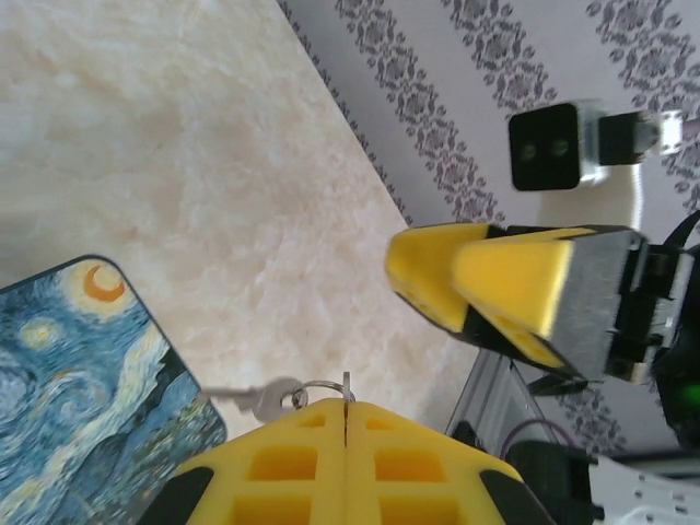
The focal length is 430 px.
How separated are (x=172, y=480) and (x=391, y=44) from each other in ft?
2.204

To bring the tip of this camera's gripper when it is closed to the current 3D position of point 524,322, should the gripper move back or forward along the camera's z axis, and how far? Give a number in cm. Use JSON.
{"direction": "forward", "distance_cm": 5.3}

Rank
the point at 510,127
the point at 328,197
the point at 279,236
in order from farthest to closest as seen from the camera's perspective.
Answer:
the point at 328,197, the point at 279,236, the point at 510,127

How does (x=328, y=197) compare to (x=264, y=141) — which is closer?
(x=264, y=141)

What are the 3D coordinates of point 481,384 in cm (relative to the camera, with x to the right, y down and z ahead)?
(20.1, 17.1, 62.0)

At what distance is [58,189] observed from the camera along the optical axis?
29.5 cm

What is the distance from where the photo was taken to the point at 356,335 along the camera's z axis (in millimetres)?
465

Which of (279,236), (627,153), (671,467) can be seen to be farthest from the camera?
(671,467)

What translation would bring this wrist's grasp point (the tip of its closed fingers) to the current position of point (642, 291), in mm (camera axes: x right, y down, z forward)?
(123, -24, 82)

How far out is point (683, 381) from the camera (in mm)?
248

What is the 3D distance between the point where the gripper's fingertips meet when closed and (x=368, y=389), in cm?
36.6

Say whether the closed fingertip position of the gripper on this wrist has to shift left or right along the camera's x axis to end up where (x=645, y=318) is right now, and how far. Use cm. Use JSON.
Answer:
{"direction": "right", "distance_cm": 12.0}

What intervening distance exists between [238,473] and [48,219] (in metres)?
0.291

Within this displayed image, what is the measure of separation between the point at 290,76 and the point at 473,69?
249 mm

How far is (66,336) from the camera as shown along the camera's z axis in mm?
200

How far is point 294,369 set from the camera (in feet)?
1.272

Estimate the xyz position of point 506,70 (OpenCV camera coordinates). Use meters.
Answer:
(0.217, -0.259, 0.565)

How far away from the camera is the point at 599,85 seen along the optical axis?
522mm

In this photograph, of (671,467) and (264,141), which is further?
(671,467)

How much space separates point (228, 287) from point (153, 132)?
0.148 m

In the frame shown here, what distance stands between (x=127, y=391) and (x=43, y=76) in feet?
0.839

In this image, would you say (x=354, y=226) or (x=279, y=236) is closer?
(x=279, y=236)

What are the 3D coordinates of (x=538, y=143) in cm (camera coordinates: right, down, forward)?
(9.9, -6.2, 21.6)

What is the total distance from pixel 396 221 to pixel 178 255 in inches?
13.64

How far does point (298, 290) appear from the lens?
16.80 inches

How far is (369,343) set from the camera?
1.558ft

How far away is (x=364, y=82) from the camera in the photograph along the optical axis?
0.664m
